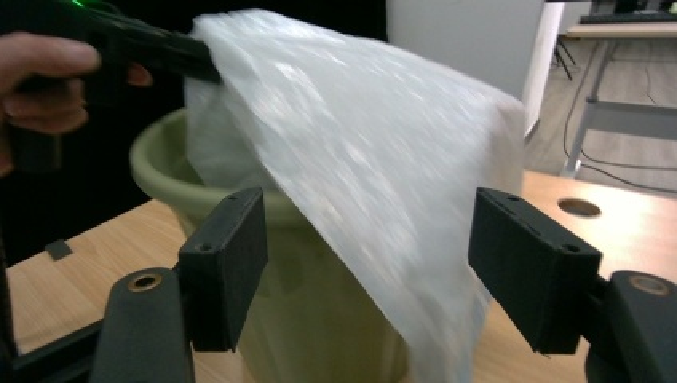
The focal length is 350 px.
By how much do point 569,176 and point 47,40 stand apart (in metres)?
2.008

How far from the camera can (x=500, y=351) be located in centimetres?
28.8

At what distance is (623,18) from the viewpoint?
134.4 centimetres

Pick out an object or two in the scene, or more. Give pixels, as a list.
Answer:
- bag (384, 177)
- bucket (171, 177)

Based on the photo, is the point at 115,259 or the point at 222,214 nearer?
the point at 222,214

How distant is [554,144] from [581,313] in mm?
2433

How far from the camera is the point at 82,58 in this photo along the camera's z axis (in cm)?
20.1

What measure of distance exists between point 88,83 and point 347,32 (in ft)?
4.989

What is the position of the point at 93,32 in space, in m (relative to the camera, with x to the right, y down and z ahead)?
(-0.147, -0.095, 0.207)

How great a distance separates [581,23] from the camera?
4.543ft

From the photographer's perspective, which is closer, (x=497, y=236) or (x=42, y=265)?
(x=497, y=236)

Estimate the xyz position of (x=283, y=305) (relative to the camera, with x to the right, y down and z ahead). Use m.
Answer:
(-0.029, 0.062, 0.187)

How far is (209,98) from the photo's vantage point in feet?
0.708

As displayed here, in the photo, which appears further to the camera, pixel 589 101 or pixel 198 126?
pixel 589 101

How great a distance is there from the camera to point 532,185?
0.523 meters

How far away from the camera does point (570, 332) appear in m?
0.077

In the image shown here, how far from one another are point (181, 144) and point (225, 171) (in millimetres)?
51

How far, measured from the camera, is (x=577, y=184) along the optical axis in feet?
1.706
